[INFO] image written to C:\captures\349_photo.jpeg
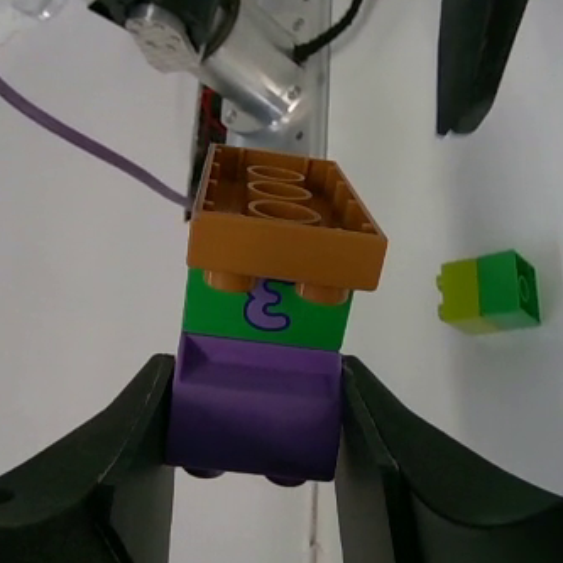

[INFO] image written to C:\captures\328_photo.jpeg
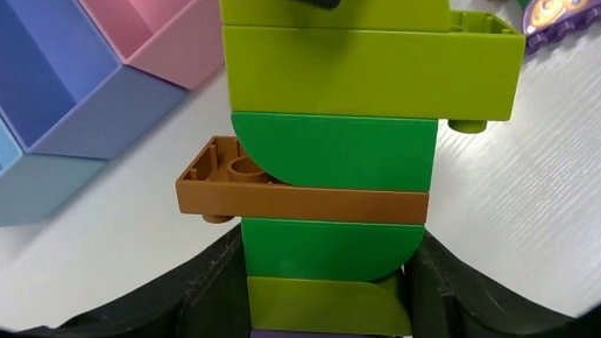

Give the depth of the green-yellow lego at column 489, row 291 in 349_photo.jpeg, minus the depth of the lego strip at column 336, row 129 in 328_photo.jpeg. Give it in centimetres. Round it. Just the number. 22
